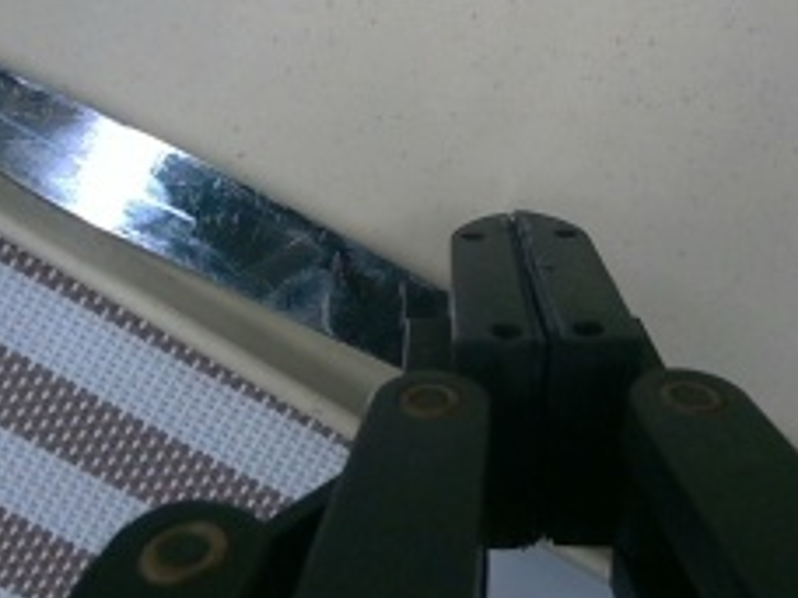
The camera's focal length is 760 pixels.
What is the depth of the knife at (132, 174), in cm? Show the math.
True span ~ 1.7 cm
Opposite edges: (106, 230), (150, 139)
Span in pixels = sqrt((150 - 106)**2 + (230 - 139)**2) = 101 px
Depth = focal length * true span / span in pixels = 760 * 1.7 / 101 = 12.8 cm
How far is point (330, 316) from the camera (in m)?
0.127
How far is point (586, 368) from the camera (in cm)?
7.6
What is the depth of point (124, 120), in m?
0.122
